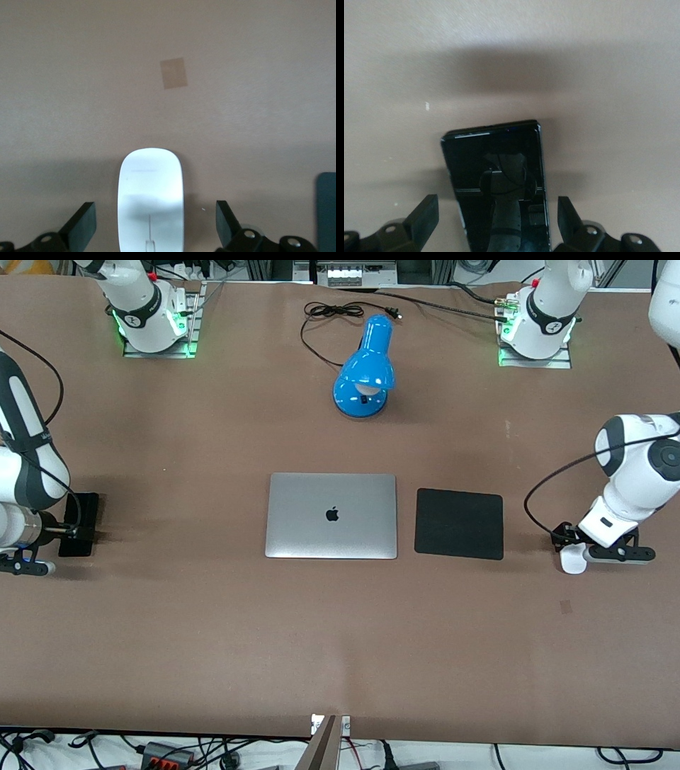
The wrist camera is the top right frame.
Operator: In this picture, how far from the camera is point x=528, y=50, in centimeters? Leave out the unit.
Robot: 13
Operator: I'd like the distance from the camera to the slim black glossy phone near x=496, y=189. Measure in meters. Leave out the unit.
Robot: 0.16
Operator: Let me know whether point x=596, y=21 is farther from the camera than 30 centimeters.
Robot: Nope.
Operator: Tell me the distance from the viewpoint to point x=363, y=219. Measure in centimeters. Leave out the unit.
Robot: 17
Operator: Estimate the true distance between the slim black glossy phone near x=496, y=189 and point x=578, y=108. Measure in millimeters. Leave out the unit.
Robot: 85
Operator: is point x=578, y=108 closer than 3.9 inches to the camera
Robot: Nope.
